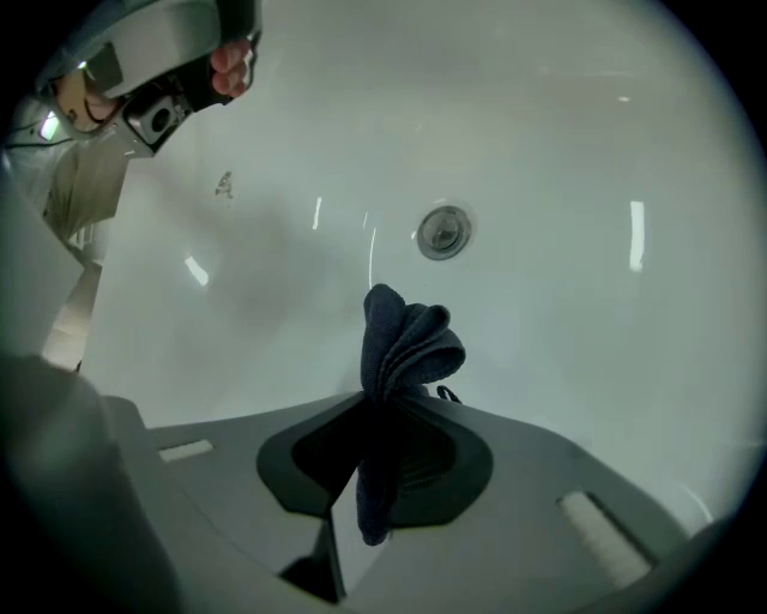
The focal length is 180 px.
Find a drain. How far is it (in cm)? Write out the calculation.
Pixel: (446, 229)
Endpoints: (423, 253), (464, 212)
Span in the image = √((464 - 423)² + (253 - 212)²) = 58 px
Real span ≈ 6.8 cm
Distance from the camera = focal length · real span / span in the image = 180 · 6.8 / 58 = 21.1 cm
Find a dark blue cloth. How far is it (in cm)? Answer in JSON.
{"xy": [411, 348], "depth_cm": 10.2}
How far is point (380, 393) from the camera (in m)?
0.099
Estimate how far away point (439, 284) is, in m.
0.203
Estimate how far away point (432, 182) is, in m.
0.197
